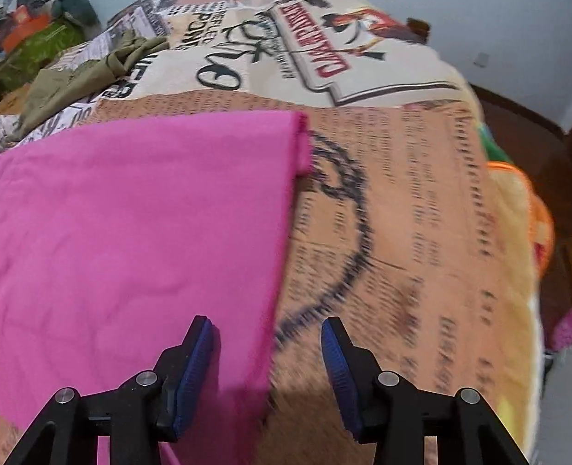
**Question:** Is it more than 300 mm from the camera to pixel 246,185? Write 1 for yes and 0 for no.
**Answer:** 0

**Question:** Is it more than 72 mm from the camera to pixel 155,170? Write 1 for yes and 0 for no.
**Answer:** 1

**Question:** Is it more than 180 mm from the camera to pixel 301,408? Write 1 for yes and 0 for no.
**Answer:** 0

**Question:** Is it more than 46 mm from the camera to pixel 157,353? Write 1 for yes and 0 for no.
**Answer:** 1

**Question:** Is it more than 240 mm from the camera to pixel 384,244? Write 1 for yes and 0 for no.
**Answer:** 0

